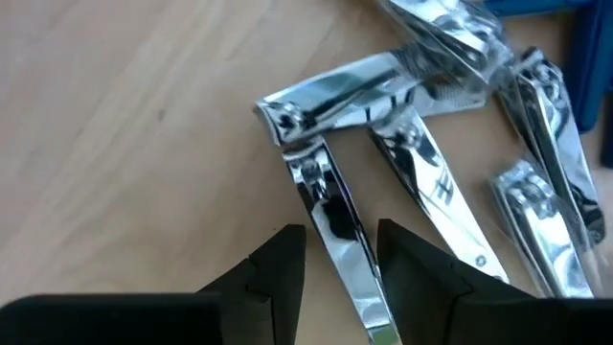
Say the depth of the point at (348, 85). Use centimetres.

Depth: 9.2 centimetres.

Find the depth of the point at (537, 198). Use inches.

Close to 4.1 inches.

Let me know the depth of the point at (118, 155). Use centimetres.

Somewhere near 9.7 centimetres.

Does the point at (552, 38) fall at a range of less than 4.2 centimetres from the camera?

nope

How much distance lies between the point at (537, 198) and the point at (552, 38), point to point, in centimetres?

It comes to 5.3 centimetres.

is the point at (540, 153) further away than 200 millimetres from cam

nope

